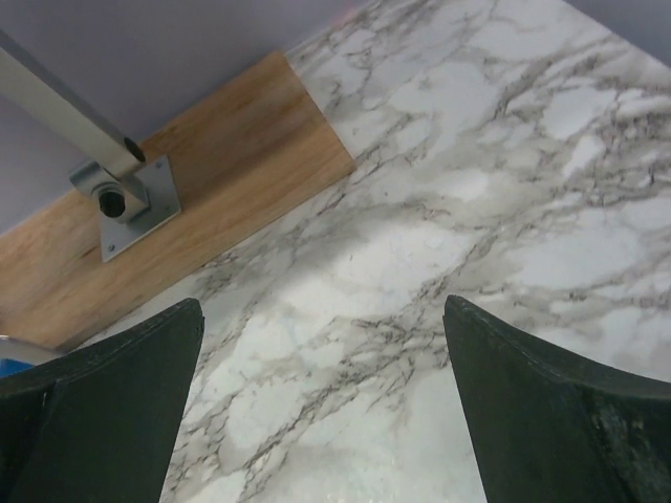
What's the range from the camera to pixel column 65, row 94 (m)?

It's roughly 0.33 meters from the lens.

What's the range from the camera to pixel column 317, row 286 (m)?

It's roughly 0.33 meters from the lens.

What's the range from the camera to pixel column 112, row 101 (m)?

It's roughly 0.47 meters from the lens.

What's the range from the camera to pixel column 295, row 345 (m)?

It's roughly 0.31 meters from the lens.

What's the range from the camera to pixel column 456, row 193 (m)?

It's roughly 0.32 meters from the lens.

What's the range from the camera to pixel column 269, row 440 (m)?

It's roughly 0.29 meters from the lens.

